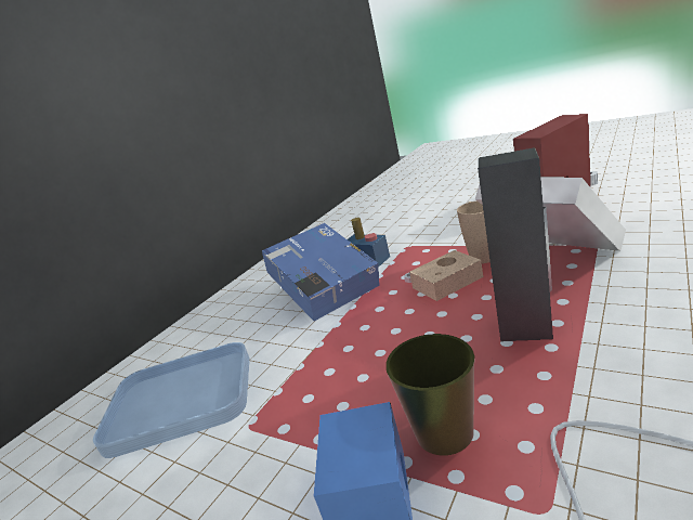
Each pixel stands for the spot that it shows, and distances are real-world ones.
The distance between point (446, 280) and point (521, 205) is 198 mm.
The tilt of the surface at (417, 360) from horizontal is 82°.
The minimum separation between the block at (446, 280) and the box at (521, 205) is 95 mm.
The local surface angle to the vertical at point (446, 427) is 8°.
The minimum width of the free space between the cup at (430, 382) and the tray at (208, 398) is 193 mm.
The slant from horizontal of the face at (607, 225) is 90°.
